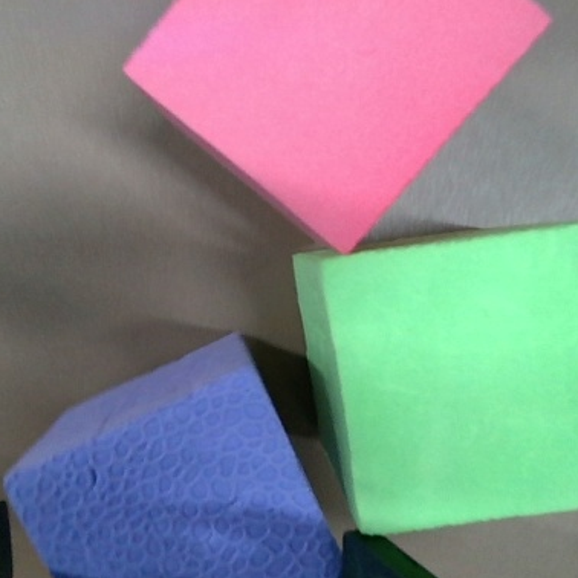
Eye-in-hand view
After the green cube located at (470, 361) and the pink block located at (323, 54) trade places, the green cube located at (470, 361) ends up on which side of where it started in the image, left or right?
A. left B. right
A. left
If only the left half of the picture were blacked out, would the green cube located at (470, 361) be mostly blacked out too?
A. no B. yes
A. no
